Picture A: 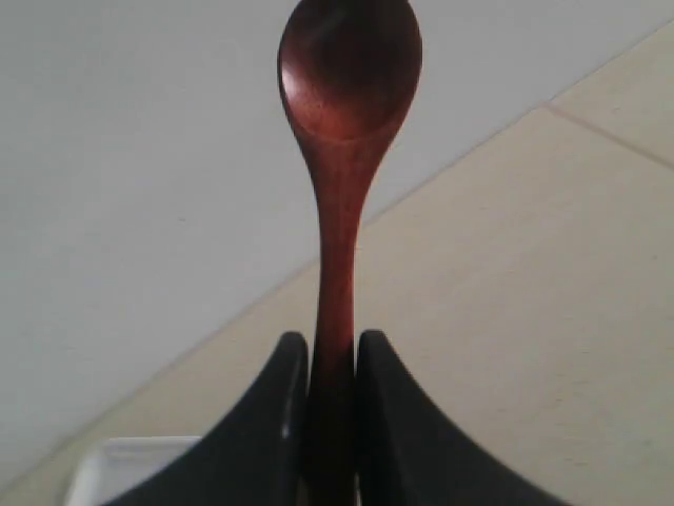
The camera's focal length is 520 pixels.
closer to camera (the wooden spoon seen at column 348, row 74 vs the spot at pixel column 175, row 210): The wooden spoon seen at column 348, row 74.
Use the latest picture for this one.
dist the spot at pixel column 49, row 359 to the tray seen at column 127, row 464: 12 cm.
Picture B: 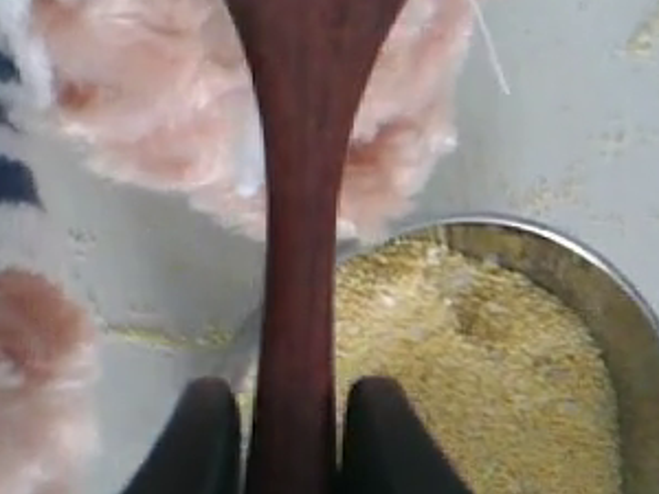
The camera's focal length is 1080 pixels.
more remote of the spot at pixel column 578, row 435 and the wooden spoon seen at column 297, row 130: The spot at pixel column 578, row 435.
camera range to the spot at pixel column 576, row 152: 36 cm.
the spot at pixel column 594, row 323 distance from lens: 31 cm.
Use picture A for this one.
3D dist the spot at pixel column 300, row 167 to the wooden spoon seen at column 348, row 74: 34 cm.
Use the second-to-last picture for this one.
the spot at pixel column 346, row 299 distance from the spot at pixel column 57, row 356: 42 cm.
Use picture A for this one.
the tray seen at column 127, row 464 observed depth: 46 cm.
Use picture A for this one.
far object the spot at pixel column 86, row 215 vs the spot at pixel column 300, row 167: The spot at pixel column 300, row 167.
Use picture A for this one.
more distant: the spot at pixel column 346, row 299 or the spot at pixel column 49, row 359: The spot at pixel column 49, row 359.
